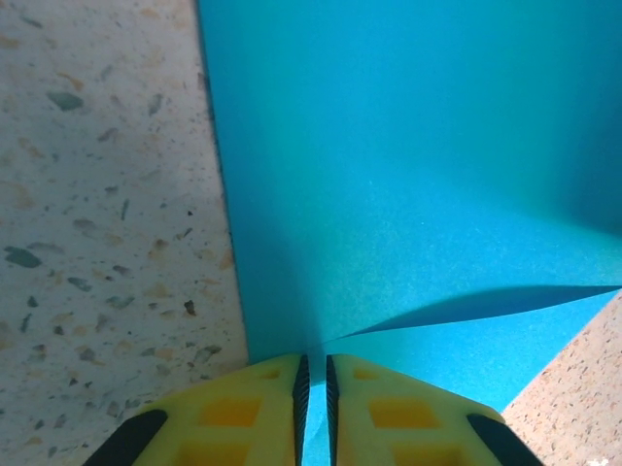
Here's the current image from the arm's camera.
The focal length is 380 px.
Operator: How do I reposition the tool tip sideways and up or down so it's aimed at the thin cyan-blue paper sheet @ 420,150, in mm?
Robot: 24 to the right, 50 up
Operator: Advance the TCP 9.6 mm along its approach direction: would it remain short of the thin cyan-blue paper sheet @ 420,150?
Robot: yes
